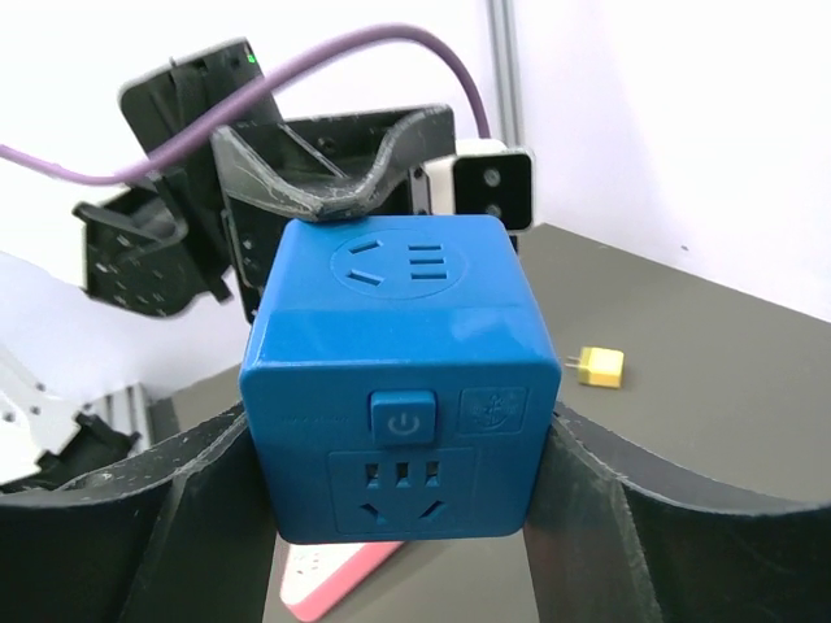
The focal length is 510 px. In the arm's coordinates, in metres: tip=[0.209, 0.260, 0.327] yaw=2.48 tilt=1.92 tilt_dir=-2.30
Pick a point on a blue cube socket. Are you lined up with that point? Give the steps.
Blue cube socket: at (399, 379)
Where the gripper would land if lowered vertically: (402, 384)
Gap right in the image ≈ 0.007 m
Gap up in the image ≈ -0.046 m
Image right, in the arm's axes = (cos(yaw), sin(yaw)) = (cos(2.48), sin(2.48)) = (-0.789, 0.614)
Image up, in the arm's axes = (-sin(yaw), cos(yaw)) = (-0.614, -0.789)
Move = gap right * image right + gap up * image up = 0.007 * (-0.789, 0.614) + (-0.046) * (-0.614, -0.789) = (0.023, 0.041) m
Target = tip + move = (0.209, 0.260) + (0.023, 0.041) = (0.232, 0.301) m
Distance to move = sqrt(0.023^2 + 0.041^2) = 0.047 m
Lined up (within 0.02 m)? 0.047 >= 0.02, so no
